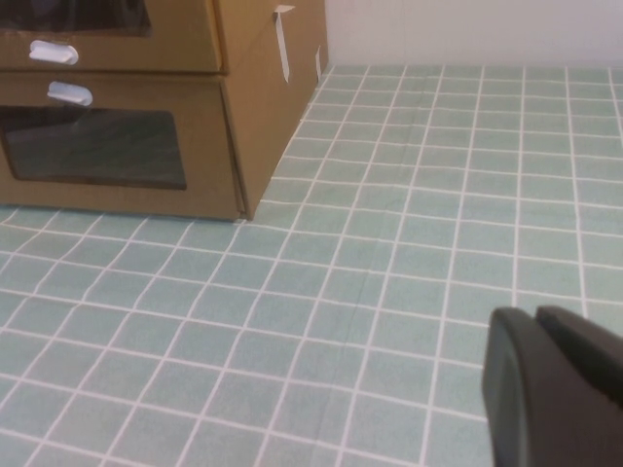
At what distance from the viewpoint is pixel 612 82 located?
696 mm

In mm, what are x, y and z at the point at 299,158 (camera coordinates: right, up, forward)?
(-5, 89, 635)

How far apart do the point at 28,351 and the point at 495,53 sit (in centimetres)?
63.0

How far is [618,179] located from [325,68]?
406 millimetres

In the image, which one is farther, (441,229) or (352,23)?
(352,23)

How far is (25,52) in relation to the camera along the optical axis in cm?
48.1

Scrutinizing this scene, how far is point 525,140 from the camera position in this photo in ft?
2.022

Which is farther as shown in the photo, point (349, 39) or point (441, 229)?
point (349, 39)

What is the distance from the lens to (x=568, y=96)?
67.9 centimetres

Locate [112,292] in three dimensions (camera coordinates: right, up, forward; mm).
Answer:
(-161, -44, 496)

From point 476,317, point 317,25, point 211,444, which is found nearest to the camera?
point 211,444

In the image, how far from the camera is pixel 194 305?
18.66 inches

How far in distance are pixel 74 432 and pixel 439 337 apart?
25.8cm

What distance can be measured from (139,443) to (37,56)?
0.309m

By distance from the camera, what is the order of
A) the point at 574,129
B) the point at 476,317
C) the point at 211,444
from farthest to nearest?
the point at 574,129
the point at 476,317
the point at 211,444

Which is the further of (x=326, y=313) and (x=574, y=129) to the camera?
(x=574, y=129)

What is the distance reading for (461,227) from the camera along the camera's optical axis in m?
0.518

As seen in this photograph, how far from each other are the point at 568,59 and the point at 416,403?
0.544 metres

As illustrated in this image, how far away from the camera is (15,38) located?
0.476 meters

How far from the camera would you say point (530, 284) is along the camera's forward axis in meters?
0.456

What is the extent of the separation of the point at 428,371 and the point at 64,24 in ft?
1.232

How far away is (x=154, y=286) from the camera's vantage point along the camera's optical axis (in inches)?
19.54

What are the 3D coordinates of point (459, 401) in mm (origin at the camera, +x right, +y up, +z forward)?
(101, -104, 382)
